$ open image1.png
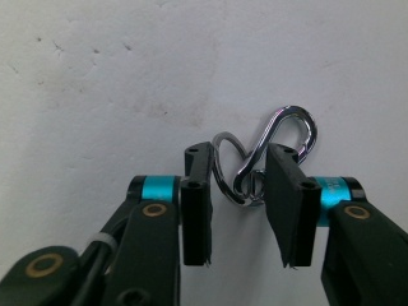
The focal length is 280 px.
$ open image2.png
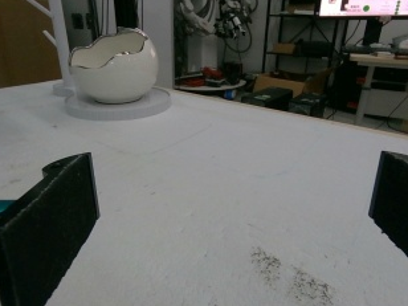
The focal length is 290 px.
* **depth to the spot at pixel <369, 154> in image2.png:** 29.8 centimetres
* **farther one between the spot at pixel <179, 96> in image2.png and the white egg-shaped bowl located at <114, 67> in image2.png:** The spot at pixel <179, 96> in image2.png
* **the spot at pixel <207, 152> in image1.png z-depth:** 9.2 centimetres
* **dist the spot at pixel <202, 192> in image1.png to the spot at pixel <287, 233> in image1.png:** 2.8 centimetres
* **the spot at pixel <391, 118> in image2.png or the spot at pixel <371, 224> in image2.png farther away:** The spot at pixel <391, 118> in image2.png
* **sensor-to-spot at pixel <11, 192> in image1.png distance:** 11.3 centimetres
